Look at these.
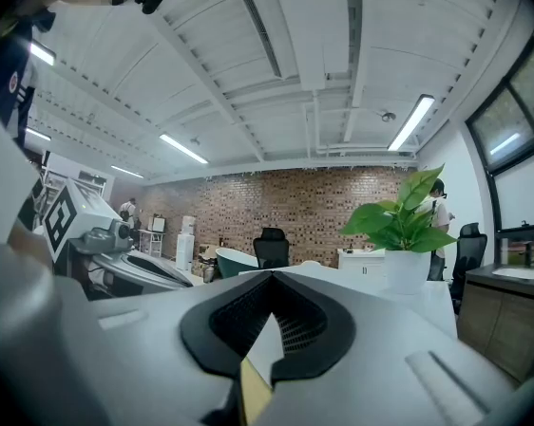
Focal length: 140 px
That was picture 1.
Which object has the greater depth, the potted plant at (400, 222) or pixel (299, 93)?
Pixel (299, 93).
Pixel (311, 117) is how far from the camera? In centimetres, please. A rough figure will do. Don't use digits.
One hundred ninety-six centimetres.
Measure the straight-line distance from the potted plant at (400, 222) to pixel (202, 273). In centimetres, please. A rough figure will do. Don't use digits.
Three hundred thirty-five centimetres.
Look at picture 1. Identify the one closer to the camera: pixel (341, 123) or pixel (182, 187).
Pixel (341, 123).
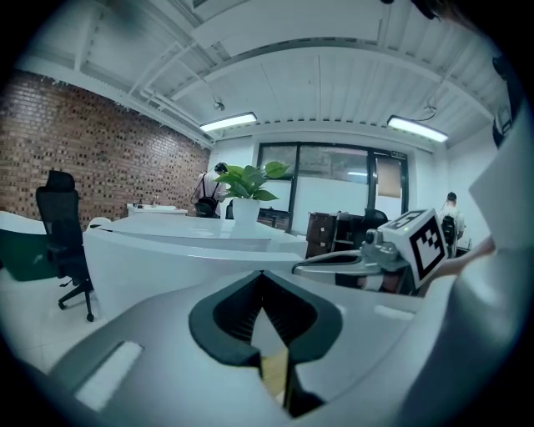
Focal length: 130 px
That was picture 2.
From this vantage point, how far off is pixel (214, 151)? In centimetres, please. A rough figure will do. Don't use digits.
Three hundred fourteen centimetres.
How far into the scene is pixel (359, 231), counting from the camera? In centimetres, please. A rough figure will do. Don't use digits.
One hundred nine centimetres.
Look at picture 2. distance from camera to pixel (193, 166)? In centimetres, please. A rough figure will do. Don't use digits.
Two hundred seventy-eight centimetres.
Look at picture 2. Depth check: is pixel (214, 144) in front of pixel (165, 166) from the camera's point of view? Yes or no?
No.
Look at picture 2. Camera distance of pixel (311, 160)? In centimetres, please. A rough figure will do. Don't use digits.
Two hundred sixty-one centimetres.
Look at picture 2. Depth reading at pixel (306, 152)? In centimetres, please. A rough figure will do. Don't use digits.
Two hundred sixty-four centimetres.
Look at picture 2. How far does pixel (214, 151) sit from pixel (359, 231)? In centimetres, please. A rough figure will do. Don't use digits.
Three hundred sixty-one centimetres.
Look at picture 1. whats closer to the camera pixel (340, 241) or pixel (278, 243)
Pixel (278, 243).
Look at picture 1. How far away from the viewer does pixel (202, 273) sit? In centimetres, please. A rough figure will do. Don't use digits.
Two hundred eighty-four centimetres.
